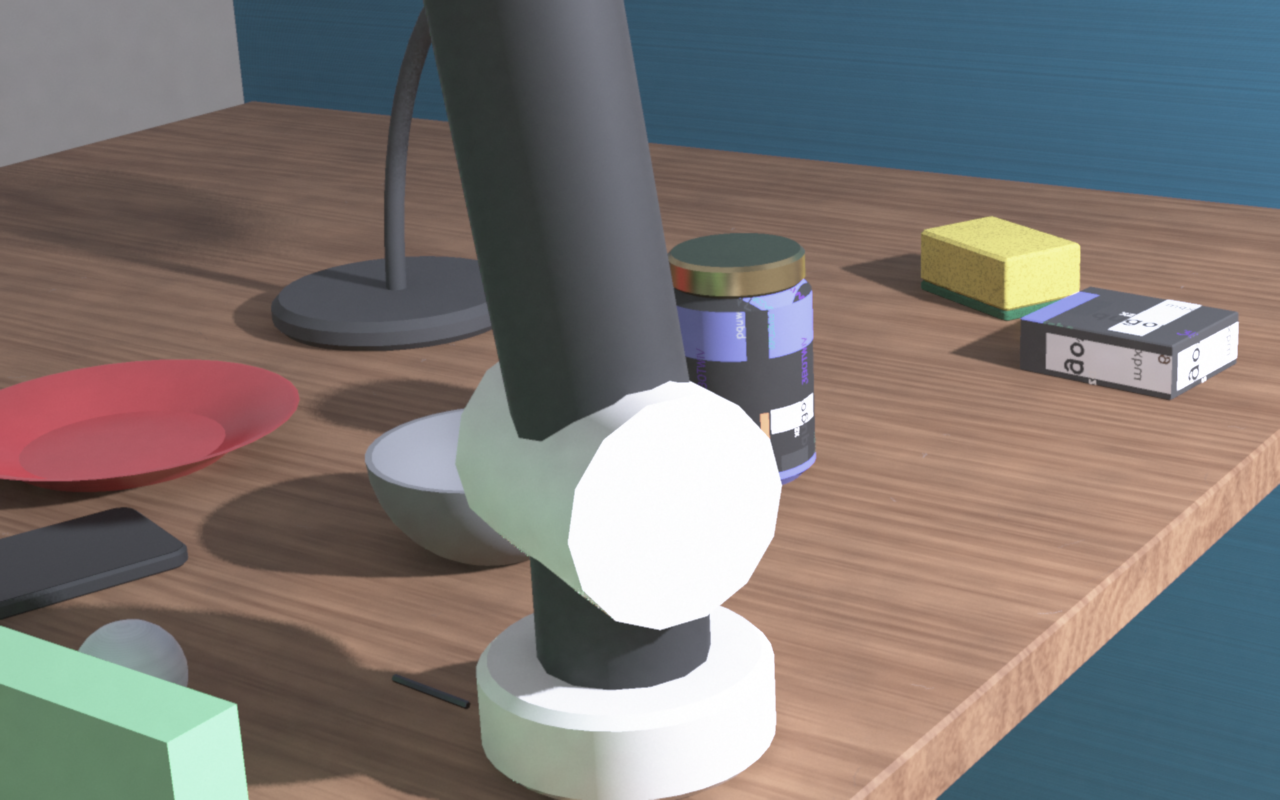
Relative to the camera, the surface at <601, 469> sits at a depth of 0.69 meters.
The camera sees the box at <1129, 342> at a depth of 1.10 meters.
In camera coordinates, the plate at <135, 421> has a depth of 1.13 meters.
The surface at <841, 223> has a depth from the camera of 1.46 meters.
The distance from the surface at <1111, 445> to the sponge at <998, 267> is 0.22 meters.
By my estimate, the sponge at <998, 267> is 1.23 meters from the camera.
The surface at <438, 239> is at a depth of 1.48 meters.
